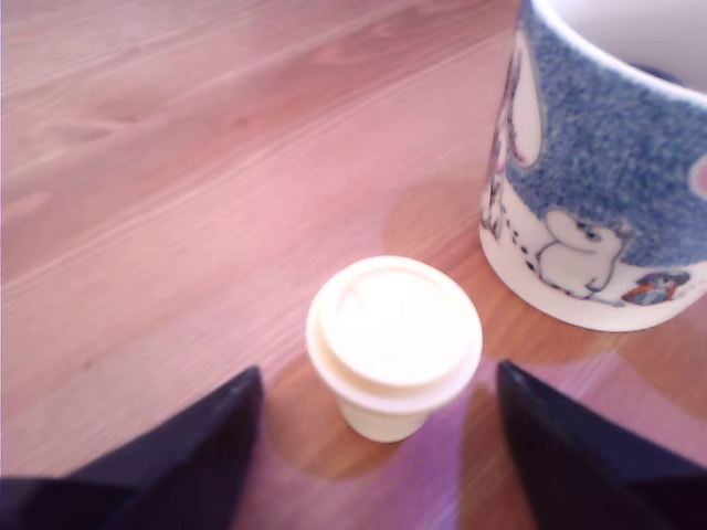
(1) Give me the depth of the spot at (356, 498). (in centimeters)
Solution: Roughly 12.0 cm.
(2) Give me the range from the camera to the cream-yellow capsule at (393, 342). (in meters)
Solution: That's 0.100 m.
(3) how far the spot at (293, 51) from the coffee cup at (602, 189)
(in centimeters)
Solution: Looks like 17.6 cm.
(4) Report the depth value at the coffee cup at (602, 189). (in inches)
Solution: About 4.2 in from the camera.
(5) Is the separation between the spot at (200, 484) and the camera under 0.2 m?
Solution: yes
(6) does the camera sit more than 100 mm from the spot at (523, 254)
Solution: yes
